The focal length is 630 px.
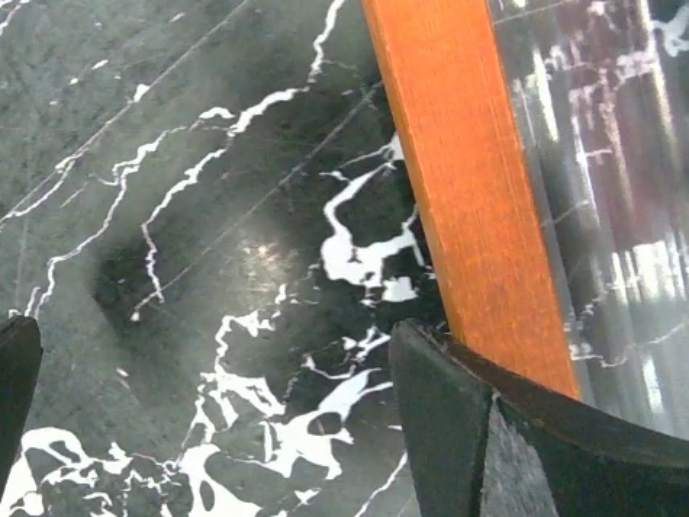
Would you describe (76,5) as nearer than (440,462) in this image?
No

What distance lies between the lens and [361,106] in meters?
0.144

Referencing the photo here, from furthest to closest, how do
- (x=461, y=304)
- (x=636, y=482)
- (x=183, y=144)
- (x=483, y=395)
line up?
(x=183, y=144) → (x=461, y=304) → (x=483, y=395) → (x=636, y=482)

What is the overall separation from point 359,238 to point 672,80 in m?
0.071

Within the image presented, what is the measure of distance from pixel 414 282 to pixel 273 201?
3.9cm

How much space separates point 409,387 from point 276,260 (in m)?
0.044

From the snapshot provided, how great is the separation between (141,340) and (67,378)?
1.09 inches

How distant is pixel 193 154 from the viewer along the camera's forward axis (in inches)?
5.94

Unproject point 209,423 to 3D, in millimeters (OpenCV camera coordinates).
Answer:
(-37, 45, 169)

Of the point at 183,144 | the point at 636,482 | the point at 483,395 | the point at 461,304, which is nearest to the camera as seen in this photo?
the point at 636,482

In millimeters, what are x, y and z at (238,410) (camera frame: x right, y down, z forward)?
(-29, 41, 167)

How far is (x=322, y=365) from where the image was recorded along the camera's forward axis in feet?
0.529

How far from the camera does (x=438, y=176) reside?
12.3cm

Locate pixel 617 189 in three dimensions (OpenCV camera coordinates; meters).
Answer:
(0.057, -0.015, 0.144)

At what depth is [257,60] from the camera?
5.66 inches

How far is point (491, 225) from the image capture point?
126 mm

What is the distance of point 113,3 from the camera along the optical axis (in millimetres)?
143

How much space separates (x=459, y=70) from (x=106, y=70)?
8.4cm

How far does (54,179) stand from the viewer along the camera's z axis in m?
0.156

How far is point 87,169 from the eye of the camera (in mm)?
154

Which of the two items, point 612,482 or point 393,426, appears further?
point 393,426

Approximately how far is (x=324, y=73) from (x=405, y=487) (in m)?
0.106

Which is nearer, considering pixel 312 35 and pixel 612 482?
pixel 612 482
